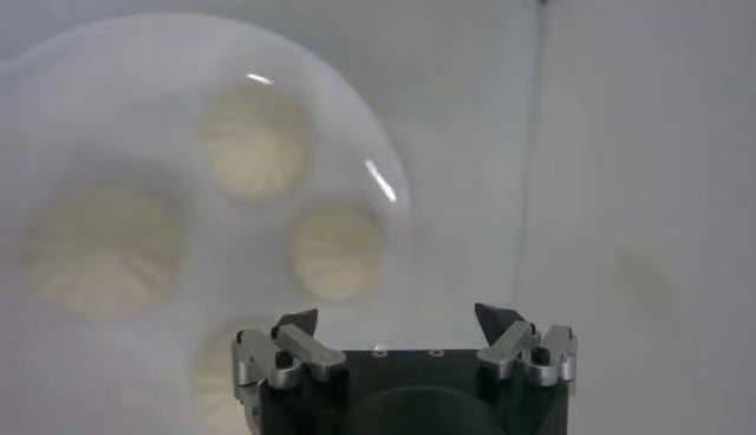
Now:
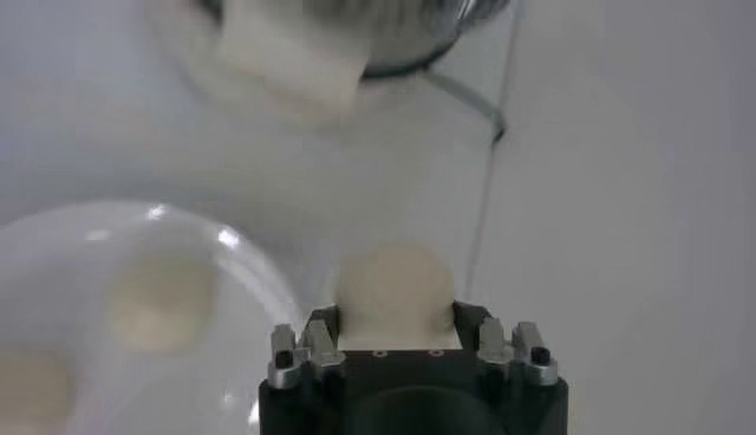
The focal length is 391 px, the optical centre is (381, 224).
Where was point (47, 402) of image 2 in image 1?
[158, 255]
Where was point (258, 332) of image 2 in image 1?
[357, 183]
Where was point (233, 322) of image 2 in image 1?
[332, 171]
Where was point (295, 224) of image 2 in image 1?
[377, 67]
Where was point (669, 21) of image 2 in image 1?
out of view
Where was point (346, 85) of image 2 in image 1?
out of view
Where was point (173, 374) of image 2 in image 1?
[279, 227]
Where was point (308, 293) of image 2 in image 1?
[397, 145]
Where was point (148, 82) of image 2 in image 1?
out of view
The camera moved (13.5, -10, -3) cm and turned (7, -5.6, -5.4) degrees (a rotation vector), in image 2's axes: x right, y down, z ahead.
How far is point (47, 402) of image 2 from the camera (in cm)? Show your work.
In image 1: (158, 255)
Lens distortion: small
With the camera's turn undone = (158, 255) rotated by (-7, 5.6, 5.4) degrees = (199, 282)
Shift in x = 199 - 47 = 152 px
Pixels from centre = 199 - 381 = -182 px
Depth = (focal length · move right - pixels from centre · move ahead) / shift = (391 · 13.5 - (-182) · (-3)) / 152 = (5278.5 - 546) / 152 = 4732.5 / 152 = 31.1 cm
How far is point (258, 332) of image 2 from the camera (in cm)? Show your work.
In image 1: (357, 183)
Lens distortion: small
With the camera's turn undone = (357, 183) rotated by (-7, 5.6, 5.4) degrees = (397, 231)
Shift in x = 397 - 258 = 139 px
Pixels from centre = 397 - 381 = 16 px
Depth = (focal length · move right - pixels from centre · move ahead) / shift = (391 · 13.5 - 16 · (-3)) / 139 = (5278.5 - (-48)) / 139 = 5326.5 / 139 = 38.3 cm
